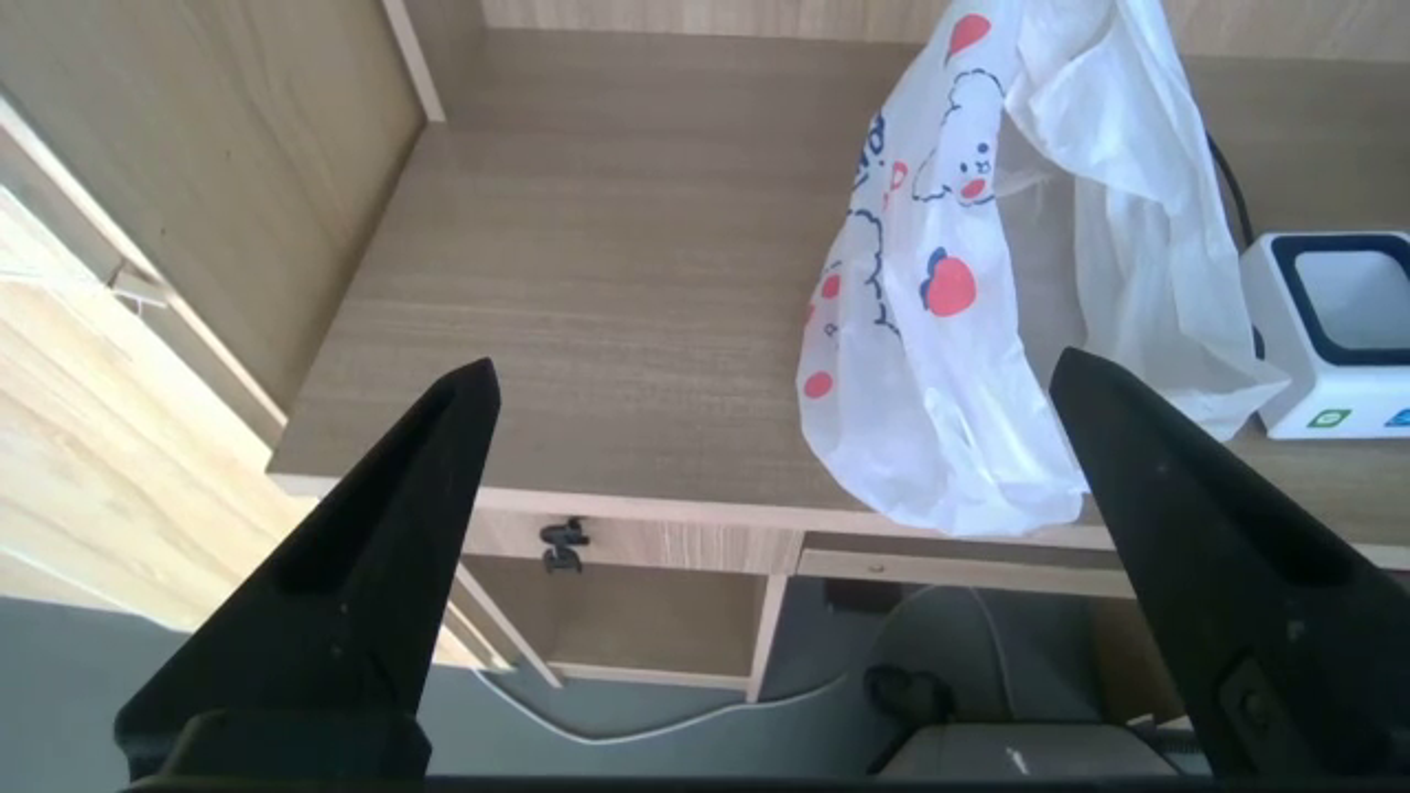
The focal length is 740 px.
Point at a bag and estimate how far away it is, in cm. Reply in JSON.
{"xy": [1040, 113], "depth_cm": 45.7}
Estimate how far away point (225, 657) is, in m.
0.07
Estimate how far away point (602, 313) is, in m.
0.47
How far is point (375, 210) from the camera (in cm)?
53.8
